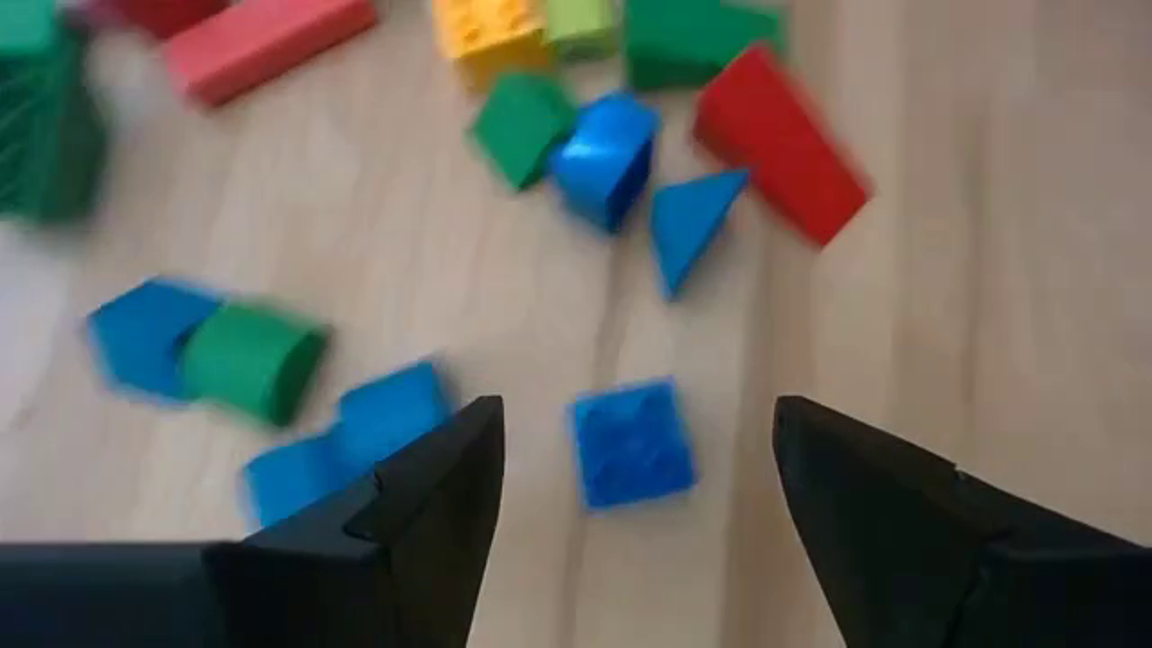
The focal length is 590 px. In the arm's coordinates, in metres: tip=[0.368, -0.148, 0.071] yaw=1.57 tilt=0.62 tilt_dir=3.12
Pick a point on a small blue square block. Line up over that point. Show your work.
Small blue square block: pixel (632, 441)
Going straight down, the gripper lands at: (613, 452)
Error right in the image ≈ 0.005 m
Error up in the image ≈ 0.003 m
Image right, in the arm's axes = (cos(yaw), sin(yaw)) = (cos(1.57), sin(1.57)) = (0.001, 1.000)
Image up, in the arm's axes = (-sin(yaw), cos(yaw)) = (-1.000, 0.001)
Move = error right × image right + error up × image up = 0.005 × (0.001, 1.000) + 0.003 × (-1.000, 0.001) = (-0.003, 0.005) m
New position = tip + move = (0.368, -0.148) + (-0.003, 0.005) = (0.365, -0.143) m
Distance to move = √((-0.003)² + 0.005²) = 0.006 m
Lined up before the move (within 0.02 m)? 0.006 < 0.02, so yes
